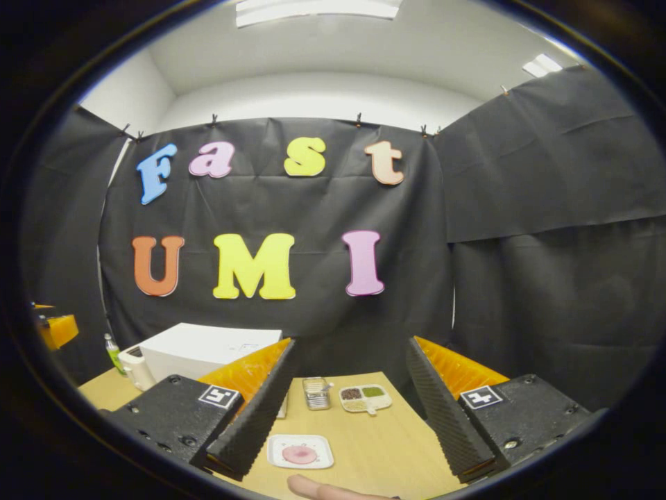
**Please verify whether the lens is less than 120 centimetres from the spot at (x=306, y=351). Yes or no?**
Yes.

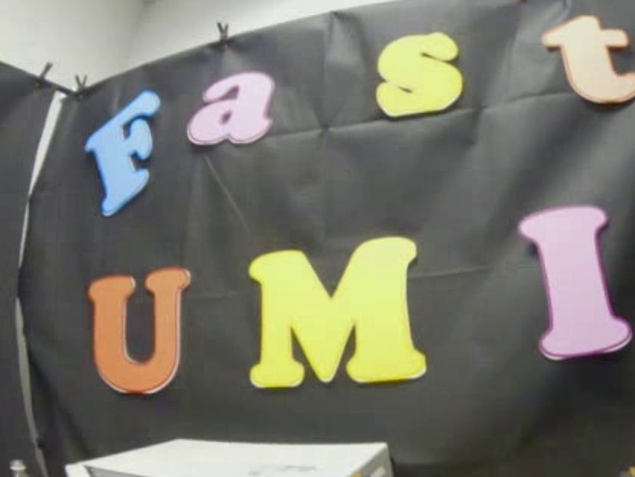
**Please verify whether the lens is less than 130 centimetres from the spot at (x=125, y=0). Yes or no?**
No.

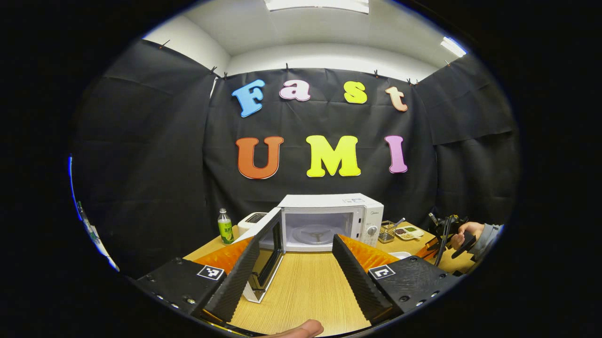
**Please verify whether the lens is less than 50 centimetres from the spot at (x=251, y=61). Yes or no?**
No.

